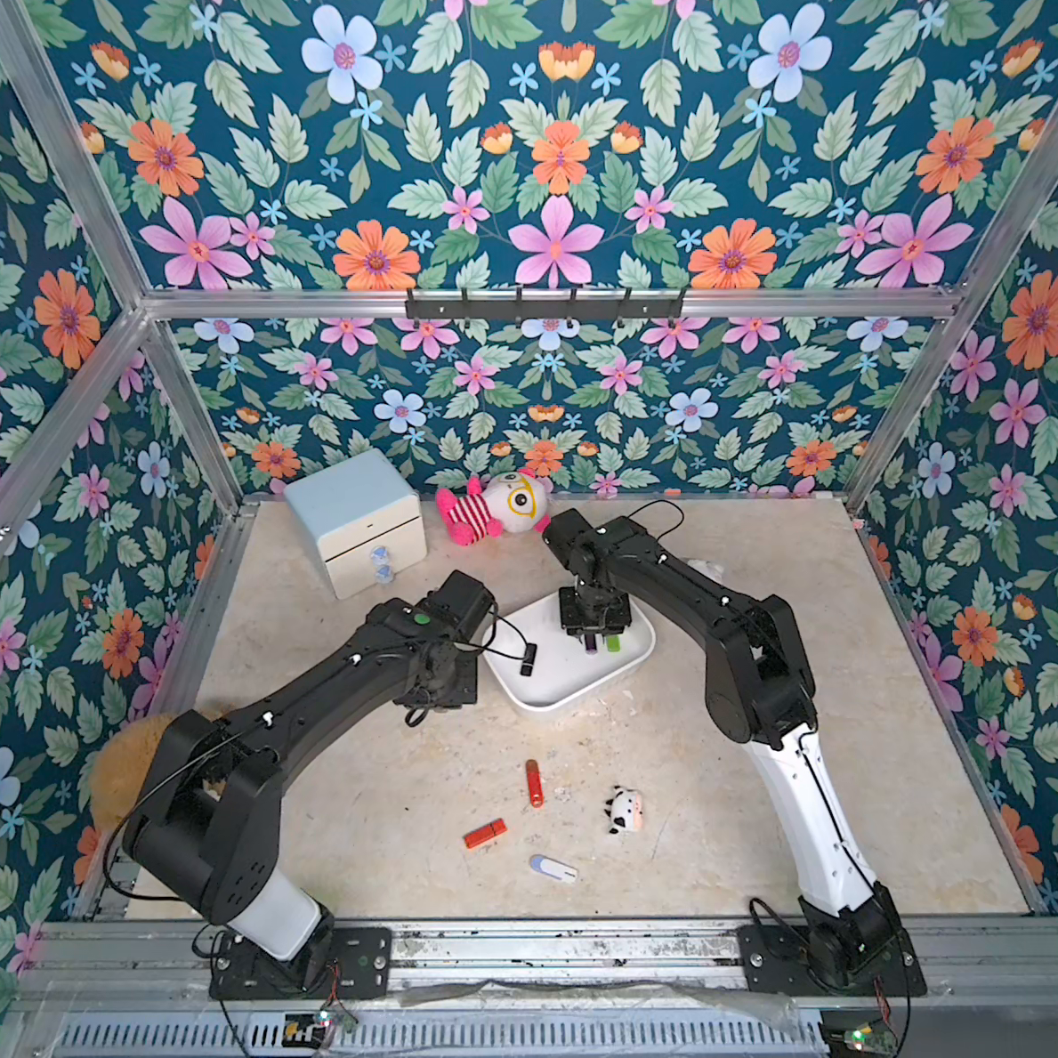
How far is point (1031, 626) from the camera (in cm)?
86.5
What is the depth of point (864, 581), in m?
1.12
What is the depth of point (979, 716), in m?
0.95
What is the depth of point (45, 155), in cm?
78.5
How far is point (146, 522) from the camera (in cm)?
102.9
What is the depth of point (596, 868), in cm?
82.2
